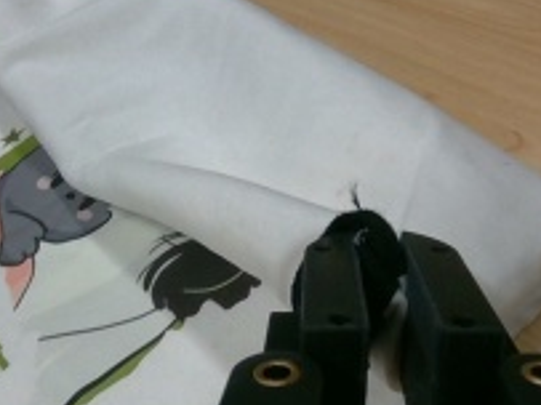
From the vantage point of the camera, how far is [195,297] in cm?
18.6

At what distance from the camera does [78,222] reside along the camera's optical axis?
0.23 m

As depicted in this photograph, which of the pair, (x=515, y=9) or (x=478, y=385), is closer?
(x=478, y=385)

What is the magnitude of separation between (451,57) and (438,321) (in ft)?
0.60

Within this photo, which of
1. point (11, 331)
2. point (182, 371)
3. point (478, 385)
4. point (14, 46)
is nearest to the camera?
point (478, 385)

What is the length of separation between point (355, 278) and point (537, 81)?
0.16 m

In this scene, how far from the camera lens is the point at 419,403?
0.08 meters

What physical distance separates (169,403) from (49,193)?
122mm

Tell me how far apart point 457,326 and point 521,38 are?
0.618 feet

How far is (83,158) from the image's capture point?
0.22 m

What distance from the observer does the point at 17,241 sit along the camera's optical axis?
0.769 ft

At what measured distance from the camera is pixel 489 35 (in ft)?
0.76

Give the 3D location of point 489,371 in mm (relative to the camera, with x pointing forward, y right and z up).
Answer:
(70, 28, -22)

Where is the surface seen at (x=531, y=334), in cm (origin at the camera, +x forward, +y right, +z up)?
(14.3, 6.8, -3.4)

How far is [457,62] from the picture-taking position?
0.23 meters

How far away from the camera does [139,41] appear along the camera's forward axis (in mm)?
237

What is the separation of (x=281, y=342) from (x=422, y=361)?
20 millimetres

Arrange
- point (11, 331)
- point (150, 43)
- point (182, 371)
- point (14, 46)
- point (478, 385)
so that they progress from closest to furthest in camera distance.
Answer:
1. point (478, 385)
2. point (182, 371)
3. point (11, 331)
4. point (150, 43)
5. point (14, 46)

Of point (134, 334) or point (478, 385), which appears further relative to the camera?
point (134, 334)

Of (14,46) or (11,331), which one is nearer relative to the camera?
(11,331)

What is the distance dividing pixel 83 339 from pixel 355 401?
0.14 meters

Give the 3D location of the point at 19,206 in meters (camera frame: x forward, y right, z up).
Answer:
(0.249, -0.102, -0.002)

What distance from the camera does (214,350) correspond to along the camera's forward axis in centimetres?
17.0
